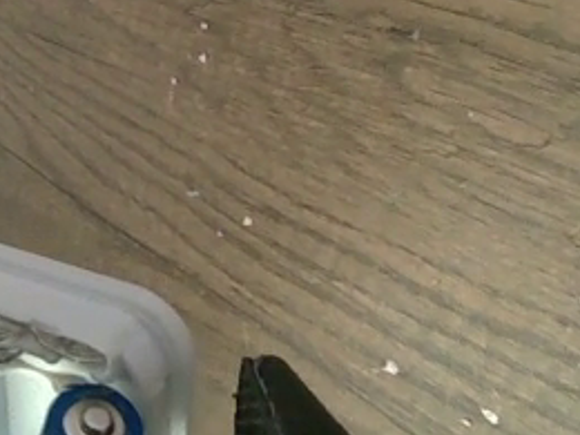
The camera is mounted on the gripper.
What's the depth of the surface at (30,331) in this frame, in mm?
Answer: About 93 mm
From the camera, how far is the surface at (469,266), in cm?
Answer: About 27.8 cm
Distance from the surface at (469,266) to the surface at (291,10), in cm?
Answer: About 9.9 cm
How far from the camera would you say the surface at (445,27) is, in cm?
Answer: About 26.6 cm
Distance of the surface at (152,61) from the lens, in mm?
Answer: About 330 mm
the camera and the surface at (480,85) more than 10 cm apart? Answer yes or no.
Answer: Yes
